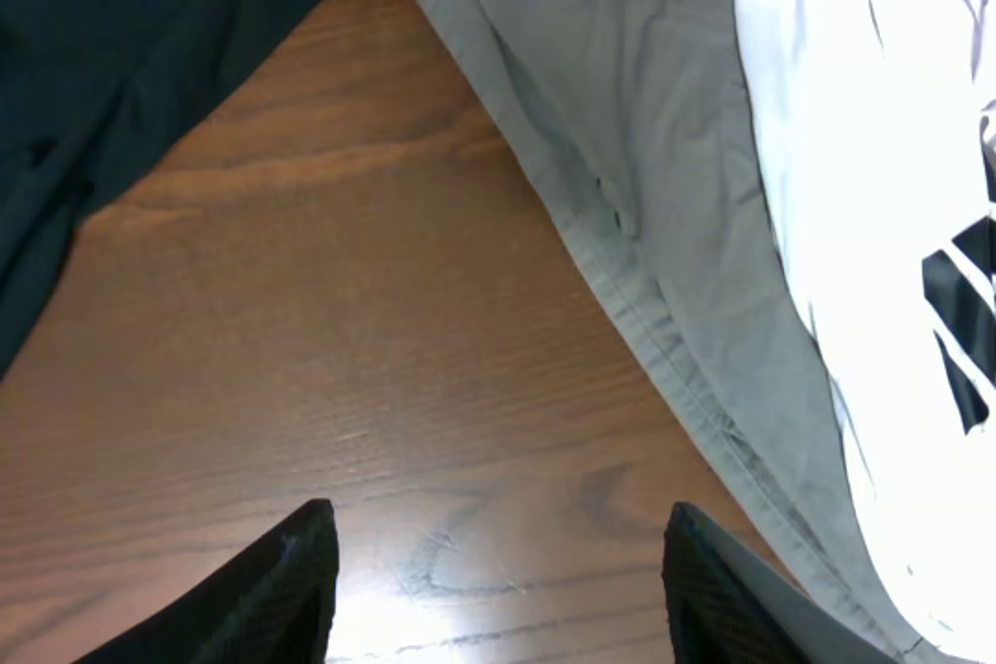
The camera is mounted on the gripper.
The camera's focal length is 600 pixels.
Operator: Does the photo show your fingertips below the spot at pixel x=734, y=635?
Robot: No.
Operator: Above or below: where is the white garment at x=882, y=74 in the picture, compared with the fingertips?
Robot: In the picture, the white garment at x=882, y=74 is above the fingertips.
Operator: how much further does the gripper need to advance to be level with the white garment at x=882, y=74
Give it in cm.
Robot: Still 27.1 centimetres.
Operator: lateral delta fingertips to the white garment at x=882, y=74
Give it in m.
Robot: I'd say 0.200 metres right.
